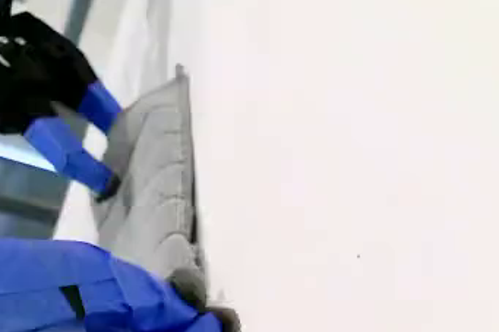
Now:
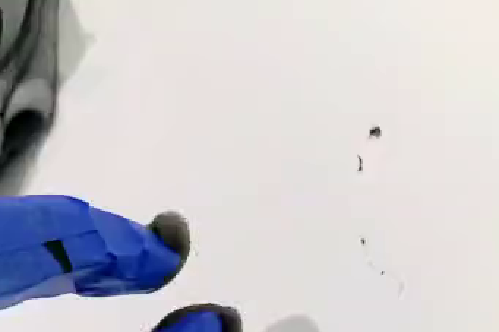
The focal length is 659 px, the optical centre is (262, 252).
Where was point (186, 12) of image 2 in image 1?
[320, 6]
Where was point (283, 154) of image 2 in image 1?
[444, 109]
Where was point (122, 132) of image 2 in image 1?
[269, 143]
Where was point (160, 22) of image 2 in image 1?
[295, 26]
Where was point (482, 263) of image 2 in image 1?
out of view
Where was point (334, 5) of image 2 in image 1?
out of view
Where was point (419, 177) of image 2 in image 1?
out of view
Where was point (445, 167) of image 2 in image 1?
out of view
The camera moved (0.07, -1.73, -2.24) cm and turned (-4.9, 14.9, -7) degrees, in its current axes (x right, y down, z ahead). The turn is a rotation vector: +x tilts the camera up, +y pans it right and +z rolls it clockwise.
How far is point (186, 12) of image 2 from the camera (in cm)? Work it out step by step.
Same point in image 1: (320, 6)
Lens distortion: small
Without the rotation = (320, 6) rotated by (4.9, -14.9, 7) degrees = (181, -63)
Parallax in y = -63 - 12 = -75 px
Pixels from centre = -63 - 252 = -315 px
Depth = (focal length · move down - pixels from centre · move ahead) / parallax = (659 · (-1.73) - (-315) · (-2.24)) / (-75) = (-1140.07 - 705.6) / (-75) = -1845.67 / (-75) = 24.6 cm
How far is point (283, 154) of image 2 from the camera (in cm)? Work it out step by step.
Same point in image 1: (444, 109)
Lens distortion: small
Without the rotation = (444, 109) rotated by (4.9, -14.9, 7) degrees = (289, 68)
Parallax in y = 68 - 154 = -86 px
Pixels from centre = 68 - 252 = -184 px
Depth = (focal length · move down - pixels from centre · move ahead) / parallax = (659 · (-1.73) - (-184) · (-2.24)) / (-86) = (-1140.07 - 412.16) / (-86) = -1552.23 / (-86) = 18.0 cm
